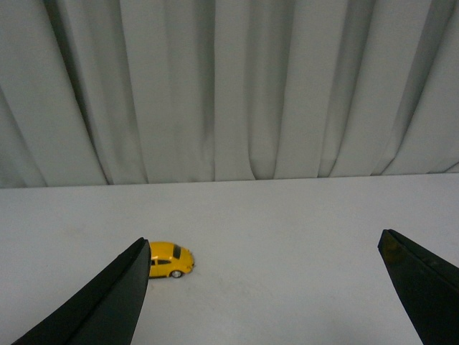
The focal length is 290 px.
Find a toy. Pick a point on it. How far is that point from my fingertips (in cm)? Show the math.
Where the fingertips would meet: at (252, 240), depth ≈ 10.0 cm
Toy: at (171, 259), depth ≈ 37.4 cm
Forward = object depth − fingertip depth = 37.4 − 10.0 = 27.4 cm
Right of the fingertips ≈ -8.4 cm
Down from the fingertips ≈ 8.7 cm
Straight-line distance = √(forward² + right² + down²) = √(27.4² + (-8.4)² + 8.7²) = 30.0 cm
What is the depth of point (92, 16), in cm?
39.0
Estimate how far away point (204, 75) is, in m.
0.444
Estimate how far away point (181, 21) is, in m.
0.395
